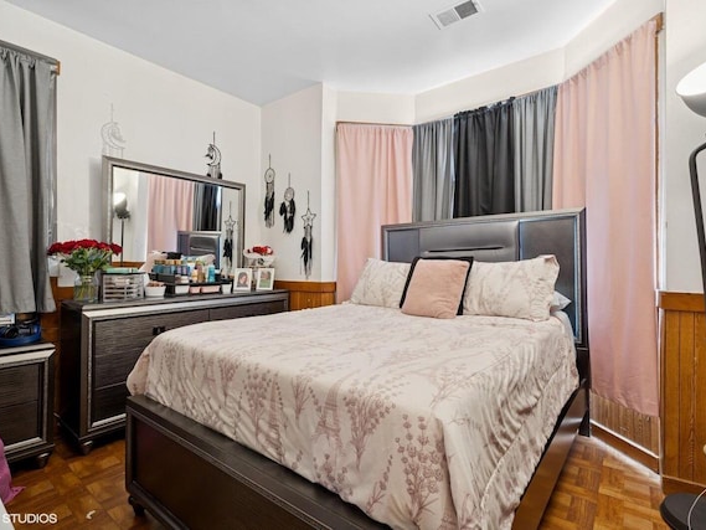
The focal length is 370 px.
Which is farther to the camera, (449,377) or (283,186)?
(283,186)

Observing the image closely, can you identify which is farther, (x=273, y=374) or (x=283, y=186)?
(x=283, y=186)

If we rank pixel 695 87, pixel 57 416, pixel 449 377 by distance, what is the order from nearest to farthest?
pixel 449 377 → pixel 695 87 → pixel 57 416

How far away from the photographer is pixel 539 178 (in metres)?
2.73

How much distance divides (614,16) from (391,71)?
5.09 ft

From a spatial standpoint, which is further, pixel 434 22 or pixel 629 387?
pixel 434 22

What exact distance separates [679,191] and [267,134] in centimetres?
332

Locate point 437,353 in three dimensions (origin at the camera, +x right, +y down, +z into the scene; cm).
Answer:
(30, 32, 132)

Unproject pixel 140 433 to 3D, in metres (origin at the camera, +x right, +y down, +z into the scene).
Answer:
(-0.89, 0.71, 1.54)

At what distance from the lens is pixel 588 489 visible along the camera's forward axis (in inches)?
70.4

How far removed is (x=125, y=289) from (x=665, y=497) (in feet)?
10.2

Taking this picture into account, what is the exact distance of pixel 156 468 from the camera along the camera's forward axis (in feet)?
4.77

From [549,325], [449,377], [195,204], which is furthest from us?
[195,204]

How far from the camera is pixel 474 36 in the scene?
2.62 m

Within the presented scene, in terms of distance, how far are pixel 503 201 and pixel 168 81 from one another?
2925mm

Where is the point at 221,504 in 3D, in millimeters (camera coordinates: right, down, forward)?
(-429, 781, 1193)

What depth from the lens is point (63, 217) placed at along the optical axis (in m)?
2.47

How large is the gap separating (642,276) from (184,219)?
3.23 meters

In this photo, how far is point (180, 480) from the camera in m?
1.35

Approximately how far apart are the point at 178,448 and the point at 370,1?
261 centimetres

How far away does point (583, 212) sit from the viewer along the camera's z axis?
2345 millimetres

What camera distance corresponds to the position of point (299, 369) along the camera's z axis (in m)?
1.14

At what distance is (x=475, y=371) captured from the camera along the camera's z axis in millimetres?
1091
